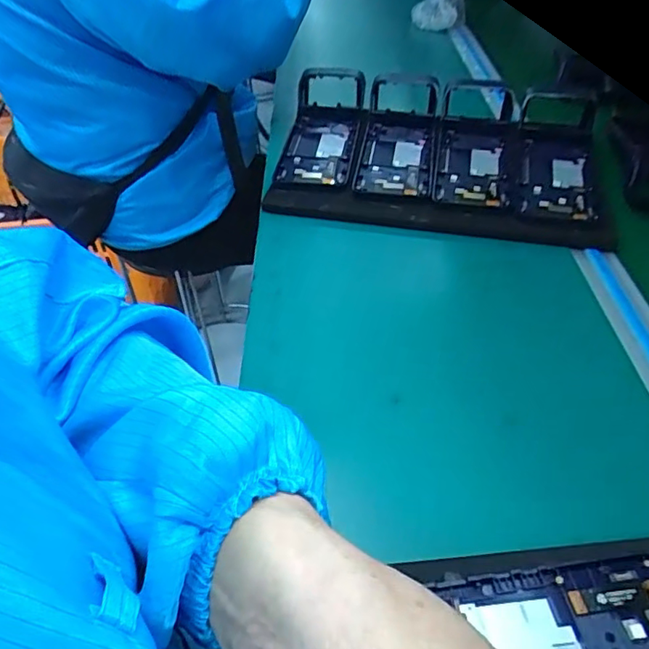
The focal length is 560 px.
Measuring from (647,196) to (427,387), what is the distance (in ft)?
0.973

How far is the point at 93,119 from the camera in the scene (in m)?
0.701

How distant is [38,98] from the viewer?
681 millimetres

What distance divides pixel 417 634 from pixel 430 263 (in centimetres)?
41.8

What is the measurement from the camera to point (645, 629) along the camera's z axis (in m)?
0.277

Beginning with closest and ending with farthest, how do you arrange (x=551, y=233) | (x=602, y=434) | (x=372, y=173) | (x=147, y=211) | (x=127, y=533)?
(x=127, y=533), (x=602, y=434), (x=551, y=233), (x=372, y=173), (x=147, y=211)

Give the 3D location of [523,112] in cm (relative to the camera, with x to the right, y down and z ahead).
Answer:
(23.5, -25.1, 65.6)

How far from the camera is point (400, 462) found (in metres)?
0.549

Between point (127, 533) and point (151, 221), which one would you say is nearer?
point (127, 533)

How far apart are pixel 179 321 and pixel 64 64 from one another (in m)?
0.488

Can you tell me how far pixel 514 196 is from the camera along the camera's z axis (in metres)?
0.557

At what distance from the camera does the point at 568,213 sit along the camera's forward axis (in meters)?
0.536

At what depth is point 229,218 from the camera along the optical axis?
2.904 feet

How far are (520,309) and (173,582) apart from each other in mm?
396

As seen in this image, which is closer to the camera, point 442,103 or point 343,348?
point 343,348

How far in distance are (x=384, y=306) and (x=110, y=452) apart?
335 millimetres

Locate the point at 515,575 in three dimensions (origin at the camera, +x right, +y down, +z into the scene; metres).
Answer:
(0.102, 0.134, 0.296)

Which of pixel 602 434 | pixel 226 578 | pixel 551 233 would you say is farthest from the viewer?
pixel 551 233

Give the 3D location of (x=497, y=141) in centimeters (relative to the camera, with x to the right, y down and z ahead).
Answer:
(19.5, -20.6, 62.6)

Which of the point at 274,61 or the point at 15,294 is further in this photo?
the point at 274,61

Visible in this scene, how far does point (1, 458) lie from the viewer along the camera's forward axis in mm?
198

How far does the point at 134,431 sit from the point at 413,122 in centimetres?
55.5

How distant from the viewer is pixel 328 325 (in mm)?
526
